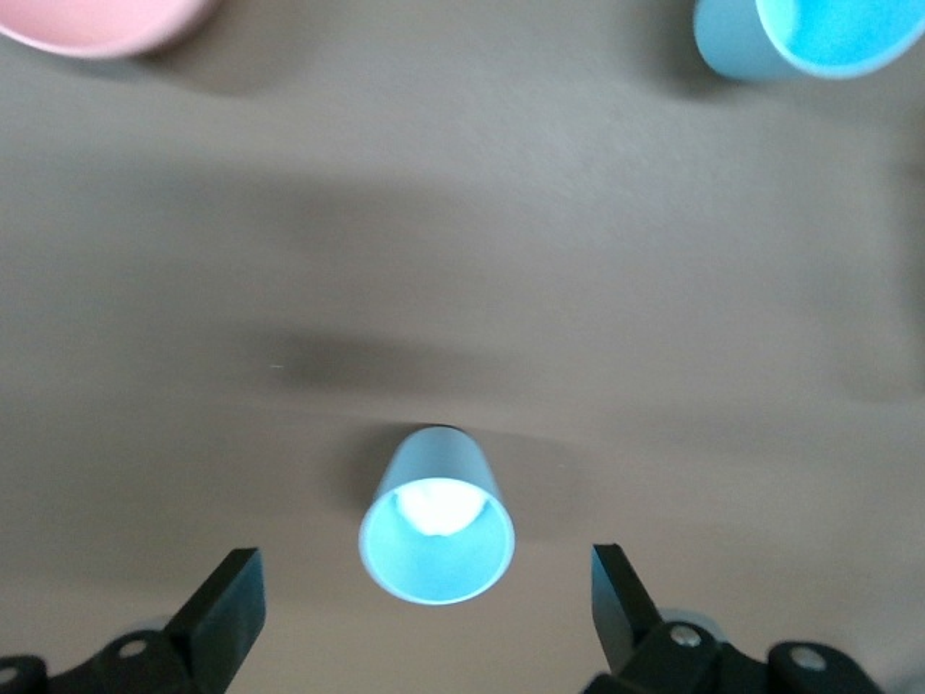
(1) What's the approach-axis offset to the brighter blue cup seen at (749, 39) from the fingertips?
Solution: The brighter blue cup seen at (749, 39) is 8.7 cm ahead.
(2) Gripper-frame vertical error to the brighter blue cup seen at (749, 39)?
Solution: The up/down move of the end effector in its own frame that lines it up with the brighter blue cup seen at (749, 39) is 18.0 cm up.
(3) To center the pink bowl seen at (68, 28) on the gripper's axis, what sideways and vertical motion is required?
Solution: To line the gripper up with the pink bowl seen at (68, 28) in its own frame, it should move 16.8 cm left and 19.4 cm up.
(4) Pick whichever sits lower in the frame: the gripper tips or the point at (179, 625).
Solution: The point at (179, 625) is lower in the frame.
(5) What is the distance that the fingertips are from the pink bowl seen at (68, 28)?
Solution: Estimated at 28.0 cm.
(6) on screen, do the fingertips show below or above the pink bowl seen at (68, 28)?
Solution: The fingertips appear below the pink bowl seen at (68, 28) in the picture.
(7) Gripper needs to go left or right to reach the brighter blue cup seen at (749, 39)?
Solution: For the brighter blue cup seen at (749, 39), it's right.
